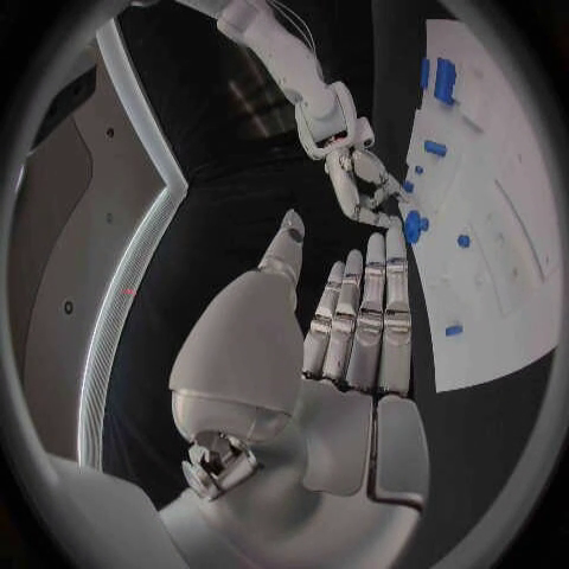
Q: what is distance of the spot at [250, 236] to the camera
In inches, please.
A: 36.9 in
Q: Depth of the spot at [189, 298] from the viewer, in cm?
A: 83.9 cm
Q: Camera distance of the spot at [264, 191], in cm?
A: 109.3 cm
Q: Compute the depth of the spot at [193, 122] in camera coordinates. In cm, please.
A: 96.1 cm
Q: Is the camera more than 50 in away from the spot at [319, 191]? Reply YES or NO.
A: NO
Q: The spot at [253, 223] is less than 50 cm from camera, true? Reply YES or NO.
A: NO
